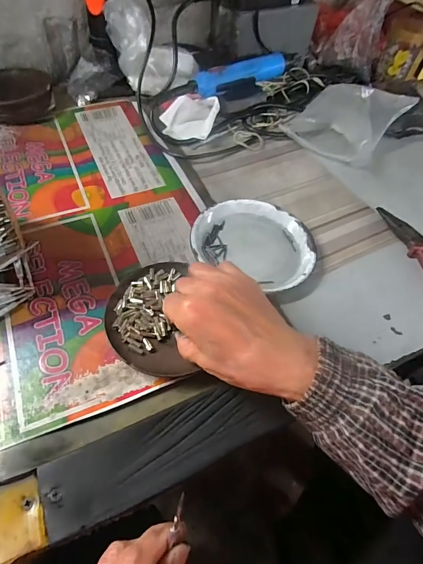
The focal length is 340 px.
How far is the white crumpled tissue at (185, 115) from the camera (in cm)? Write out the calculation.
Edge pixels: (158, 117), (216, 117)
Real span ≈ 8.5 cm
Apparent span = 216 - 158 = 58 px
Depth = focal length * real span / apparent span = 340 * 8.5 / 58 = 49.8 cm
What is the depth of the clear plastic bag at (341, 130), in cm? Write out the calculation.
Edge pixels: (281, 127), (418, 97)
Real span ≈ 21.3 cm
Apparent span = sqrt((418 - 281)^2 + (127 - 97)^2) = 140 px
Depth = focal length * real span / apparent span = 340 * 21.3 / 140 = 51.7 cm
